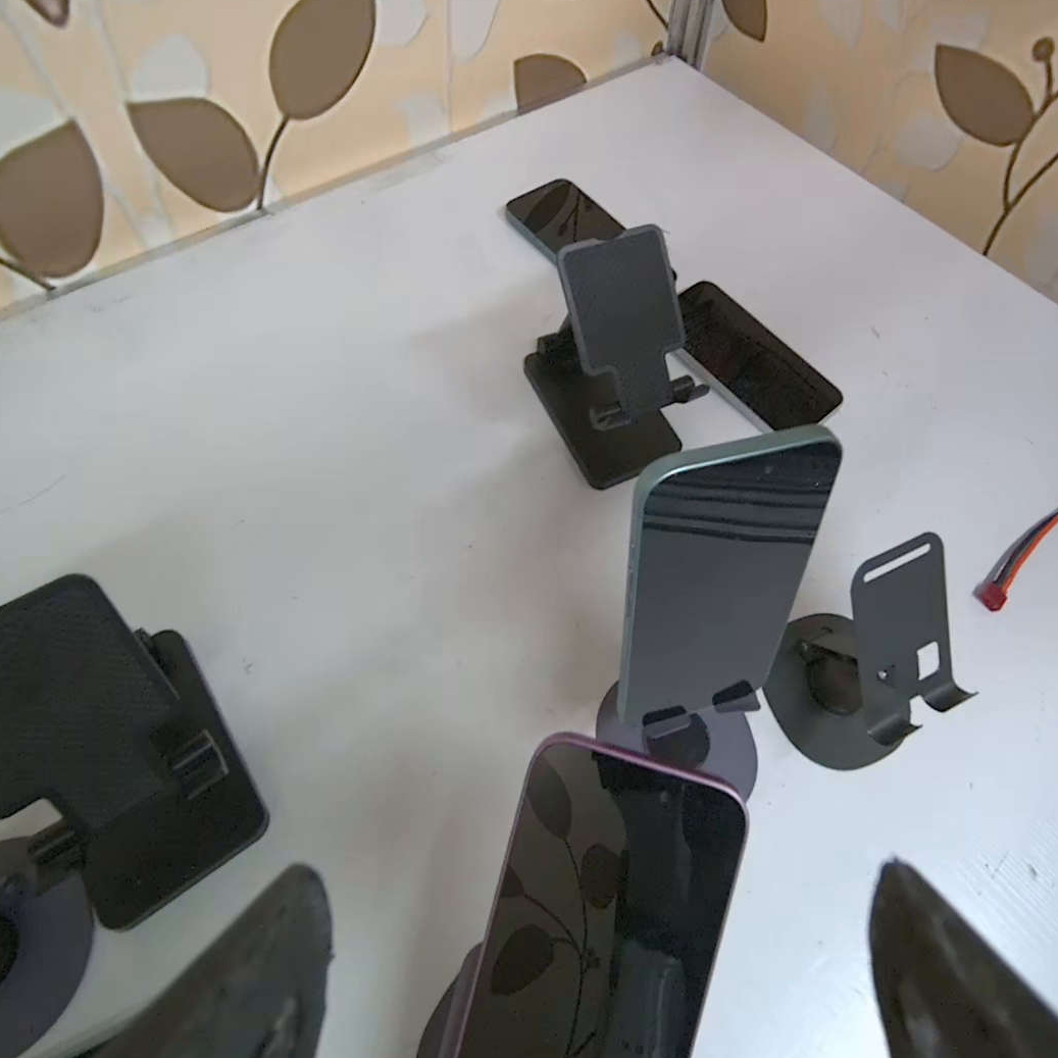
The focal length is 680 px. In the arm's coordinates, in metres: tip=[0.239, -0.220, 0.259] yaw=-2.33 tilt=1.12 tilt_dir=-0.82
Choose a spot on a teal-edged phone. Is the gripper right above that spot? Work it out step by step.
Teal-edged phone: at (731, 571)
Where the gripper would land: (546, 984)
Error right in the image ≈ 0.057 m
Error up in the image ≈ 0.114 m
Image right, in the arm's axes = (cos(yaw), sin(yaw)) = (cos(-2.33), sin(-2.33)) = (-0.688, -0.725)
Image up, in the arm's axes = (-sin(yaw), cos(yaw)) = (0.725, -0.688)
Move = error right × image right + error up × image up = 0.057 × (-0.688, -0.725) + 0.114 × (0.725, -0.688) = (0.043, -0.120) m
Target = tip + move = (0.239, -0.220) + (0.043, -0.120) = (0.282, -0.340) m
Length of the move = √(0.043² + (-0.120)²) = 0.127 m
Lined up (within 0.02 m)? 0.127 ≥ 0.02, so no
